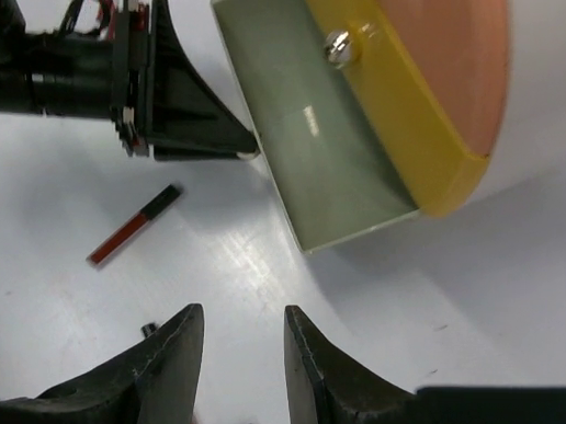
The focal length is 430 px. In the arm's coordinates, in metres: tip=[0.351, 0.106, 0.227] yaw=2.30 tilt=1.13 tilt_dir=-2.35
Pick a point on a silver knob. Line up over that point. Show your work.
Silver knob: at (338, 46)
Spot straight below the gripper: (283, 348)
Error right in the image: about 0.043 m
Error up in the image: about 0.165 m
Image right, in the arm's axes = (cos(yaw), sin(yaw)) = (cos(2.30), sin(2.30)) = (-0.666, 0.746)
Image up, in the arm's axes = (-sin(yaw), cos(yaw)) = (-0.746, -0.666)
Move = error right * image right + error up * image up = 0.043 * (-0.666, 0.746) + 0.165 * (-0.746, -0.666) = (-0.152, -0.078) m
Goal = tip + move = (0.351, 0.106) + (-0.152, -0.078) = (0.199, 0.028) m
Distance to move = sqrt((-0.152)^2 + (-0.078)^2) = 0.171 m
Lined up to begin with (within 0.02 m)? 0.171 >= 0.02, so no
